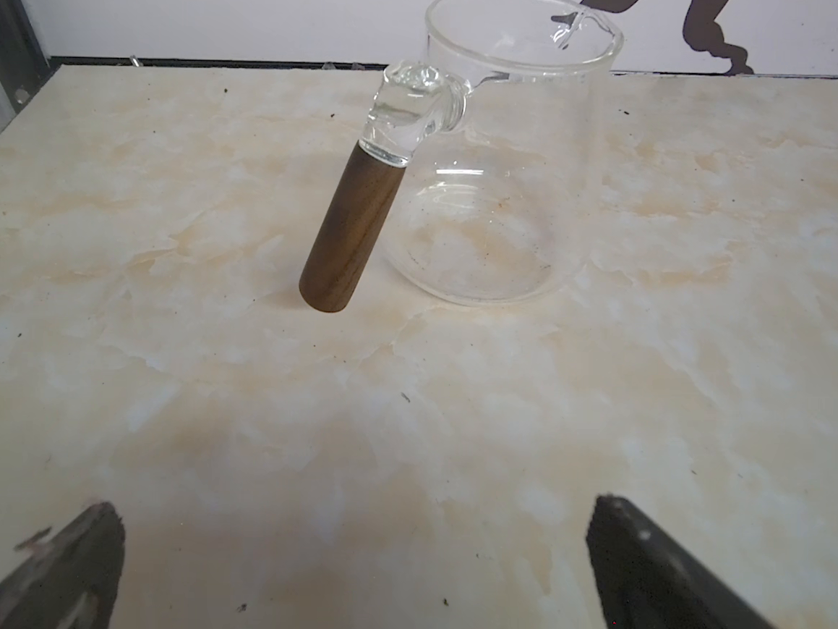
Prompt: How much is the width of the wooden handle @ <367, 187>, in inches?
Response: about 0.8 inches

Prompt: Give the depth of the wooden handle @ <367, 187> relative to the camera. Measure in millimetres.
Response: about 170 millimetres

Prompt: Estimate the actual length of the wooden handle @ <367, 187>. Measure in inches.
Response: about 2.3 inches

